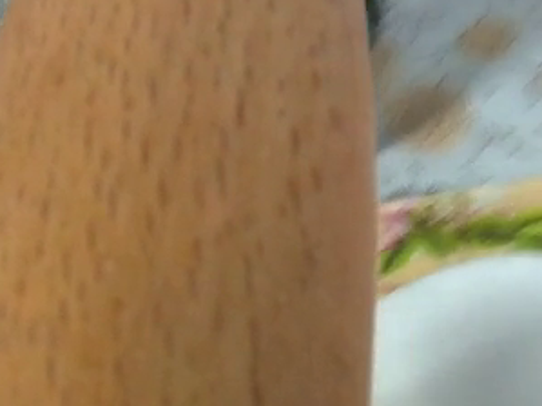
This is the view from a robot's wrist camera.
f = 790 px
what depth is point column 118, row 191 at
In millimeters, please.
Approximately 54 millimeters.
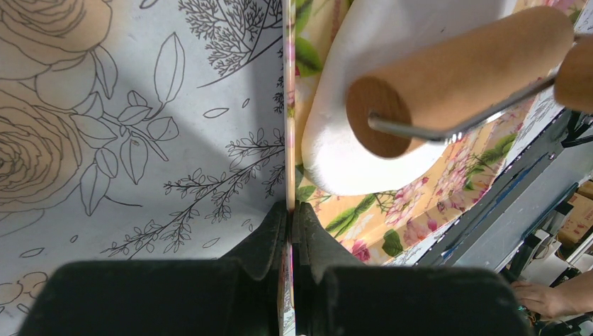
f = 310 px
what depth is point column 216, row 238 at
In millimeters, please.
Approximately 137 millimeters.
